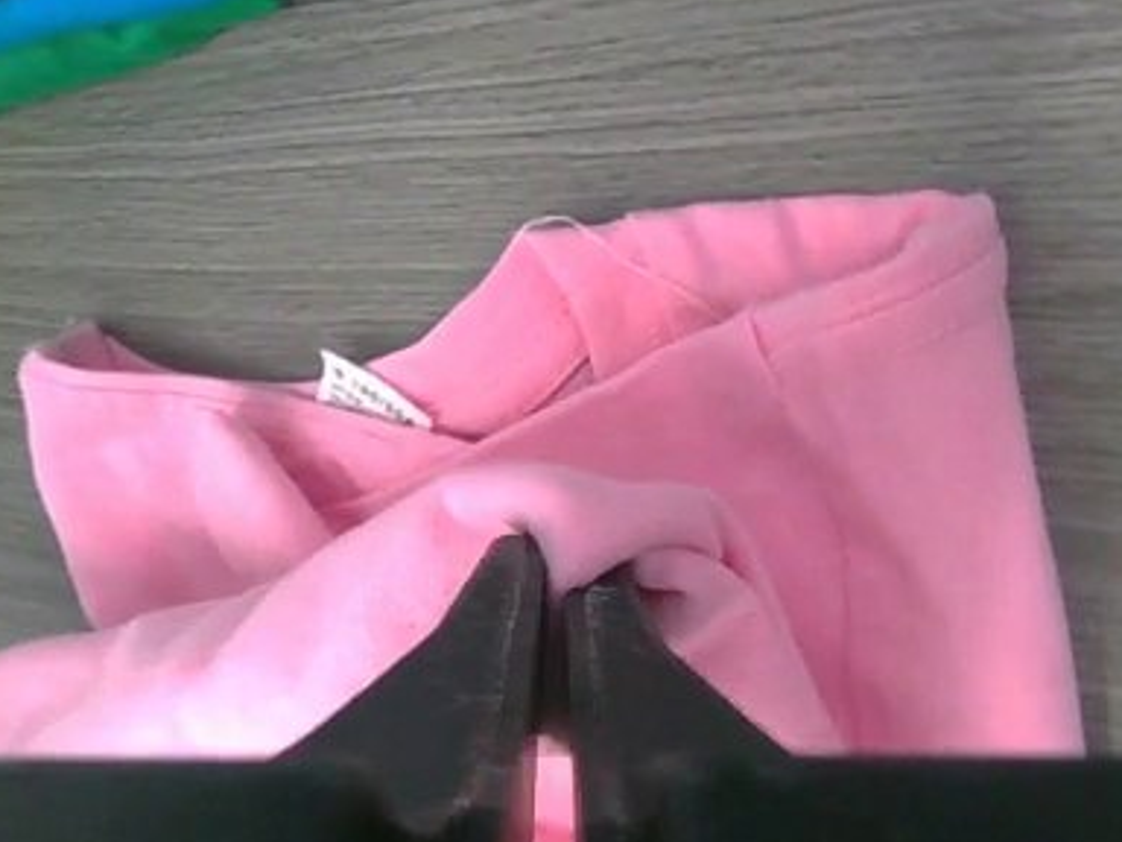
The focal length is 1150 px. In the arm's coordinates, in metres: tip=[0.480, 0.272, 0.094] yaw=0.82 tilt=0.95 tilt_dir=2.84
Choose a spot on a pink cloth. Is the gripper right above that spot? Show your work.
Pink cloth: pixel (755, 399)
Spot straight below the gripper: (722, 532)
Gap right in the image ≈ 0.006 m
Gap up in the image ≈ 0.023 m
Image right, in the arm's axes = (cos(yaw), sin(yaw)) = (cos(0.82), sin(0.82)) = (0.682, 0.731)
Image up, in the arm's axes = (-sin(yaw), cos(yaw)) = (-0.731, 0.682)
Move = gap right × image right + gap up × image up = 0.006 × (0.682, 0.731) + 0.023 × (-0.731, 0.682) = (-0.013, 0.020) m
Goal = tip + move = (0.480, 0.272) + (-0.013, 0.020) = (0.467, 0.292) m
Distance to move = √((-0.013)² + 0.020²) = 0.024 m
Lined up (within 0.02 m)? 0.024 ≥ 0.02, so no
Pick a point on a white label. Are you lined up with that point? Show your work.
White label: pixel (346, 384)
Spot straight below the gripper: (722, 532)
Gap right in the image ≈ -0.090 m
Gap up in the image ≈ 0.024 m
Image right, in the arm's axes = (cos(yaw), sin(yaw)) = (cos(0.82), sin(0.82)) = (0.682, 0.731)
Image up, in the arm's axes = (-sin(yaw), cos(yaw)) = (-0.731, 0.682)
Move = gap right × image right + gap up × image up = -0.090 × (0.682, 0.731) + 0.024 × (-0.731, 0.682) = (-0.079, -0.049) m
Goal = tip + move = (0.480, 0.272) + (-0.079, -0.049) = (0.401, 0.223) m
Distance to move = √((-0.079)² + (-0.049)²) = 0.093 m
Lined up (within 0.02 m)? 0.093 ≥ 0.02, so no
